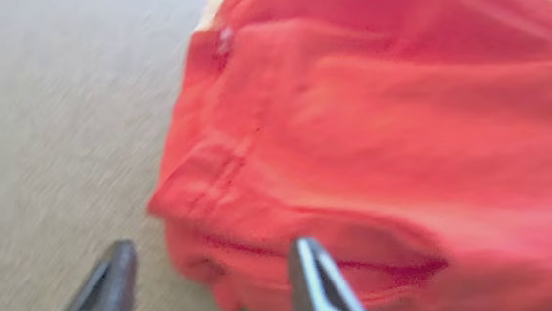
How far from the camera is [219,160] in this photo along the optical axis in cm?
15.1

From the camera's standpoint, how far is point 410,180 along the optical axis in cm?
15.3

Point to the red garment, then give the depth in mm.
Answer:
(418, 162), 156 mm

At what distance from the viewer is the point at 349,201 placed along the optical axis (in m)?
0.149

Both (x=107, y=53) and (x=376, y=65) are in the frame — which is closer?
(x=376, y=65)

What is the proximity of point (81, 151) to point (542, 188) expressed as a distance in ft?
0.677

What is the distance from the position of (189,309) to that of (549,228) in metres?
0.117

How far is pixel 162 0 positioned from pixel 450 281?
1.044 ft

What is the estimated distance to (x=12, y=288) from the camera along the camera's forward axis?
0.195 m

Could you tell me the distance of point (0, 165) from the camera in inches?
9.99

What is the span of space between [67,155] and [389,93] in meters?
0.169

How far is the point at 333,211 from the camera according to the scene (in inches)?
5.48

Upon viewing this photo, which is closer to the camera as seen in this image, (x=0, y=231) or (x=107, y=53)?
(x=0, y=231)

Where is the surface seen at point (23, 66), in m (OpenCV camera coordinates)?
(-0.181, -0.065, 0.335)

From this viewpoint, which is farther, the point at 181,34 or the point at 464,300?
the point at 181,34

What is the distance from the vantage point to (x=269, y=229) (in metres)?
0.140

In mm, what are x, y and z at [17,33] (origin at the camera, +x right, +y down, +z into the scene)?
(-208, -99, 378)

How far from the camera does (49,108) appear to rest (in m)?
0.286
